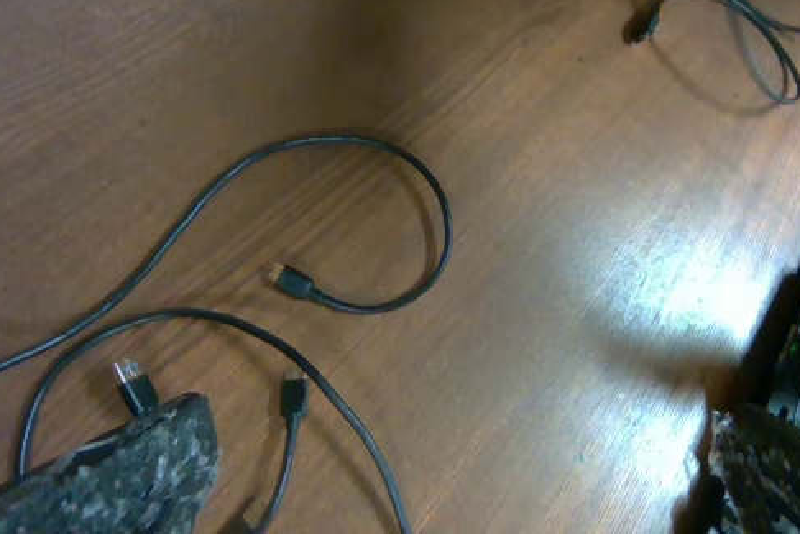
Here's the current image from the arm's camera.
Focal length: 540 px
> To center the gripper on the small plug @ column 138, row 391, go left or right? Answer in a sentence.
For alignment with the small plug @ column 138, row 391, the direction of travel is left.
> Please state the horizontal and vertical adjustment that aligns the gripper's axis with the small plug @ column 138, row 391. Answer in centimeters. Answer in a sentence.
The in-plane displacement from the gripper axis to the small plug @ column 138, row 391 amounts to 19.0cm left and 13.3cm down.
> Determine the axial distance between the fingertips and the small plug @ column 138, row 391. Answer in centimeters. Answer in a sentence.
To be level with the small plug @ column 138, row 391, the gripper must still advance 15.5cm.
